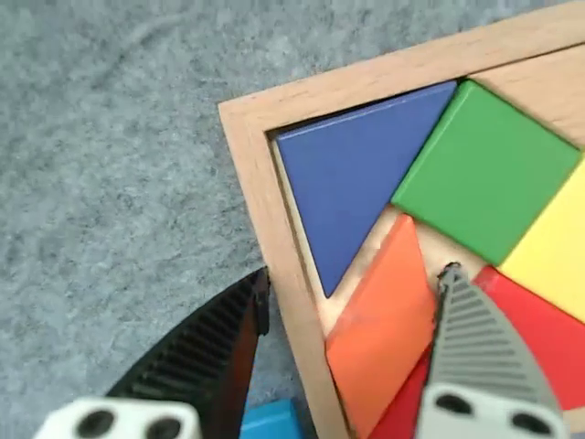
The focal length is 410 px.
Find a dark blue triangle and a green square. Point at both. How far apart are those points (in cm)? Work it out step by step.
Dark blue triangle: pixel (352, 183), depth ≈ 10.9 cm
Green square: pixel (484, 178), depth ≈ 10.6 cm
Offset in the image plane ≈ 3.3 cm
Depth offset = 10.9 - 10.6 = 0.3 cm
Distance = √(offset in the image plane² + depth offset²) = √(3.3² + 0.3²) = 3.3 cm
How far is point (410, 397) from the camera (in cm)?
12.6
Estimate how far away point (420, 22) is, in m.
0.105
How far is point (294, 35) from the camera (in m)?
0.108
